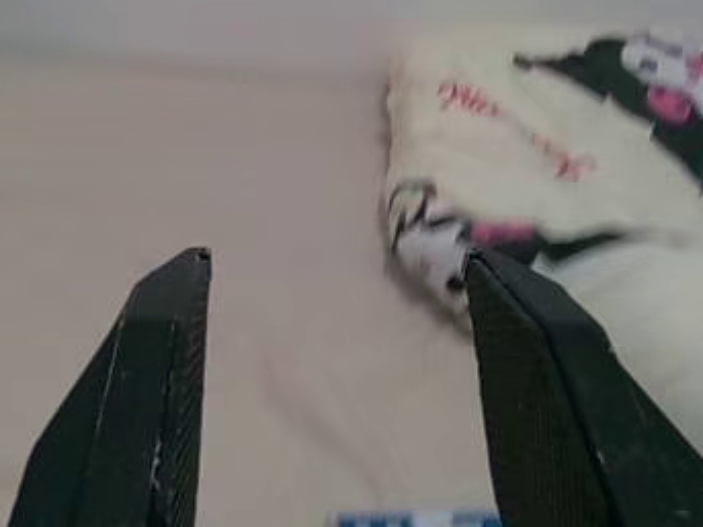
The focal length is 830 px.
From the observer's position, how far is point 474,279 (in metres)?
0.109

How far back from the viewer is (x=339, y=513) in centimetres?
45.1

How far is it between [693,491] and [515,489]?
0.023 meters

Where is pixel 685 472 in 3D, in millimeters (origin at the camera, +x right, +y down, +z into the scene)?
(28, 17, 75)

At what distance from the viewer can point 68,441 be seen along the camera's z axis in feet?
0.238

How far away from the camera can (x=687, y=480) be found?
0.244 ft

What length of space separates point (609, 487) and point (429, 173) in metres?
0.599

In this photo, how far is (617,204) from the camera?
0.690 meters

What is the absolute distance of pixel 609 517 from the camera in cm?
7.2

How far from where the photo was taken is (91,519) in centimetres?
6.6

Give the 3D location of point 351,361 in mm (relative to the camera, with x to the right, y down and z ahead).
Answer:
(-1, 63, 555)

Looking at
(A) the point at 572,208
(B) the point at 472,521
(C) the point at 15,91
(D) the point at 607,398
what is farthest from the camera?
(C) the point at 15,91

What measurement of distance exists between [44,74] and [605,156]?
581 millimetres

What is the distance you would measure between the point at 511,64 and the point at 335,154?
0.632 ft

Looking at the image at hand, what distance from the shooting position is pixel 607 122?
78.1 cm

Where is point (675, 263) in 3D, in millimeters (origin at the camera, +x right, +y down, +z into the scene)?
(183, -2, 496)

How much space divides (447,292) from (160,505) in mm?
514

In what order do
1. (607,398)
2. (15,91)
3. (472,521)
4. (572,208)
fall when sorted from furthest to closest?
(15,91)
(572,208)
(472,521)
(607,398)

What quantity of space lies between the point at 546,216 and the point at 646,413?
22.36 inches

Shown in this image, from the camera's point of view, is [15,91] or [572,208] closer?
[572,208]

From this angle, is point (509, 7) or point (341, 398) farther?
point (509, 7)

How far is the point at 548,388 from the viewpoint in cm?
8.4
